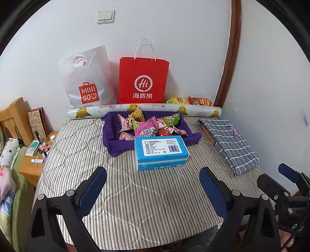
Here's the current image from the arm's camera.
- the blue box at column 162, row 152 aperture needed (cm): 10
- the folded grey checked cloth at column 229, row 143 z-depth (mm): 452
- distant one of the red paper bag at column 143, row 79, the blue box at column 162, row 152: red paper bag
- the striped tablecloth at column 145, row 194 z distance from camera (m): 0.29
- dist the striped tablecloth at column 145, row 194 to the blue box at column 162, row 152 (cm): 13
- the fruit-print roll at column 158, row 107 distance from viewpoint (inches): 22
